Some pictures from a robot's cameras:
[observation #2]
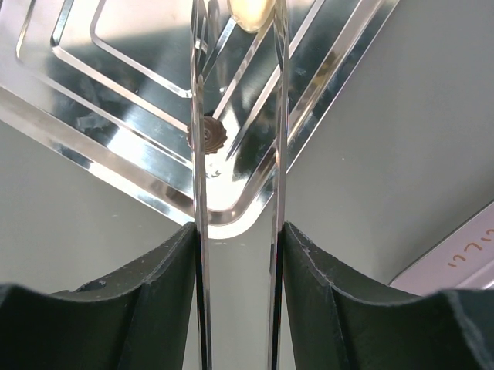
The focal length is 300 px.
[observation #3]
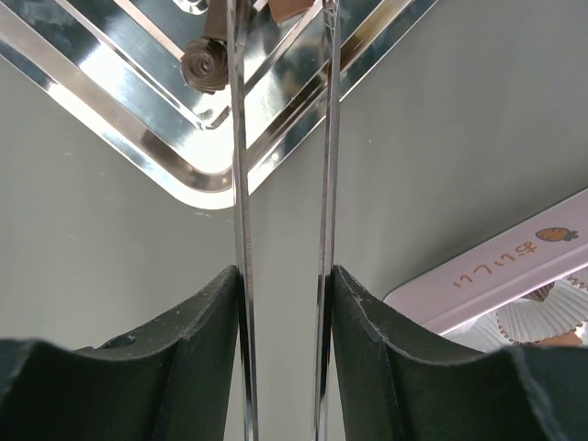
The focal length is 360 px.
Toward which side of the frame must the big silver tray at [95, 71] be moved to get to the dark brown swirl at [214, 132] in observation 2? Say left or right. right
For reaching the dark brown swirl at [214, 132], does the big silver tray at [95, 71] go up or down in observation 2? down
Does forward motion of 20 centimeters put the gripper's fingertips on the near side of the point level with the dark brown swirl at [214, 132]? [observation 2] no
